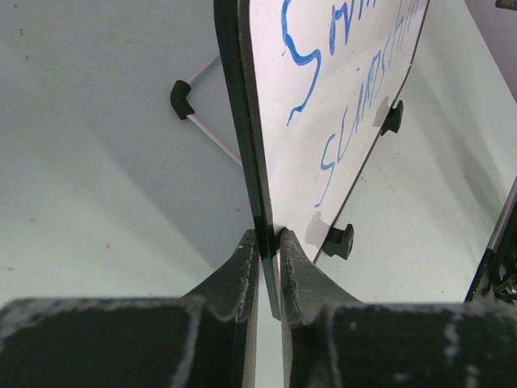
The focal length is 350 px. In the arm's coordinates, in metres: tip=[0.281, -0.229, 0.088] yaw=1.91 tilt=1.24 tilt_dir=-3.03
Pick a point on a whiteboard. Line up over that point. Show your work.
Whiteboard: pixel (329, 48)
Going straight down, the gripper lands at: (197, 259)
Gap right in the picture: about -0.007 m, ignoring height (the point only appears right of the landing spot because of the viewpoint)
Gap up in the picture: about 0.060 m
Picture right, in the arm's axes = (cos(yaw), sin(yaw)) = (cos(1.91), sin(1.91)) = (-0.333, 0.943)
Picture up, in the arm's axes = (-sin(yaw), cos(yaw)) = (-0.943, -0.333)
Move = gap right * picture right + gap up * picture up = -0.007 * (-0.333, 0.943) + 0.060 * (-0.943, -0.333) = (-0.054, -0.027) m
Goal = tip + move = (0.281, -0.229) + (-0.054, -0.027) = (0.227, -0.256) m
Distance to move = sqrt((-0.054)^2 + (-0.027)^2) = 0.060 m
Lined up before moving (within 0.02 m)? 0.060 >= 0.02, so no
